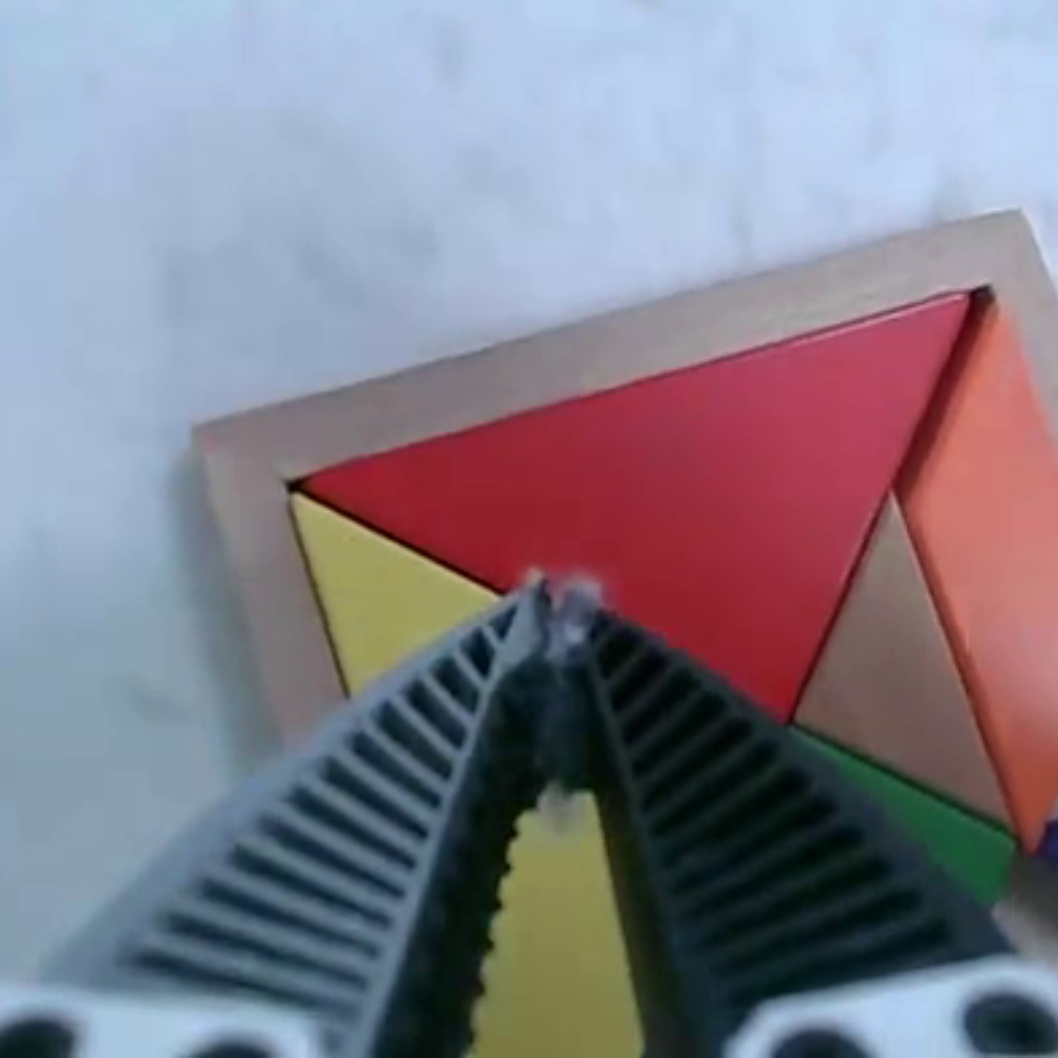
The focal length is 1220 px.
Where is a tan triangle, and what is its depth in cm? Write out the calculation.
Location: (883, 694)
Edge pixels: (798, 712), (950, 658)
Apparent size = sqrt((950 - 798)^2 + (712 - 658)^2) = 161 px
True size ≈ 2.1 cm
Depth = focal length * true size / apparent size = 1220 * 2.1 / 161 = 15.9 cm
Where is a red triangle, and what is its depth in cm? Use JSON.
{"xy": [716, 489], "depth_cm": 15.0}
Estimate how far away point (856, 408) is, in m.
0.156
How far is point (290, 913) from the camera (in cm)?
8.7
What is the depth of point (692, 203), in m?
0.164
